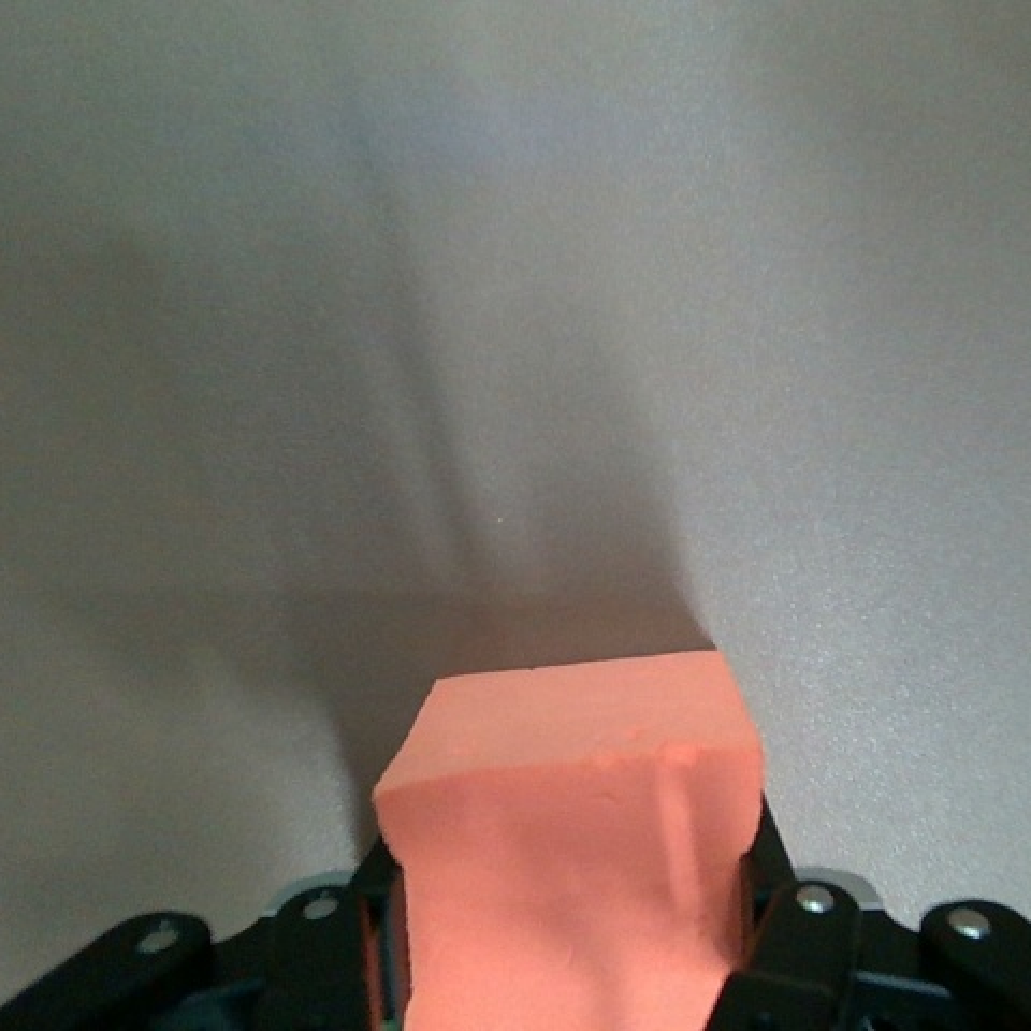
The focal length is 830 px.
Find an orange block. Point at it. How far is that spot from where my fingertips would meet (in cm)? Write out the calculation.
Where the fingertips would meet: pixel (586, 821), depth: about 16.4 cm
Orange block: pixel (572, 806), depth: about 12.5 cm
Forward = object depth - fingertip depth = 12.5 - 16.4 = -3.9 cm
Right of the fingertips: about 0.0 cm
Down from the fingertips: about -1.6 cm
Total distance = sqrt(forward^2 + right^2 + down^2) = sqrt((-3.9)^2 + 0.0^2 + (-1.6)^2) = 4.2 cm
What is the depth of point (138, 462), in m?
0.174
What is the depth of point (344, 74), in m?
0.169
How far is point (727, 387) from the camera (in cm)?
18.2
